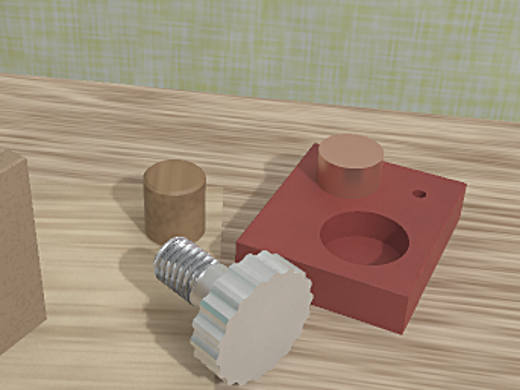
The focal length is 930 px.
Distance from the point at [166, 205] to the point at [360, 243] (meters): 0.084 m
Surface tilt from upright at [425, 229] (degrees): 90 degrees
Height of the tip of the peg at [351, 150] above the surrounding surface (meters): 0.016 m
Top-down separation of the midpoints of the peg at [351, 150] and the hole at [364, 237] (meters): 0.041 m
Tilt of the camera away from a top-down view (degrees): 55 degrees
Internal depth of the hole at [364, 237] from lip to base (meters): 0.013 m
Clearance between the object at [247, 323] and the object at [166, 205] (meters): 0.029 m
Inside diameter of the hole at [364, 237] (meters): 0.036 m
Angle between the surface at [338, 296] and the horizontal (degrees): 90 degrees
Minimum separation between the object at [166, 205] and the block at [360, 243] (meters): 0.024 m
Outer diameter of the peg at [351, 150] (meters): 0.028 m
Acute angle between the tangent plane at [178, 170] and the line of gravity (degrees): 90 degrees
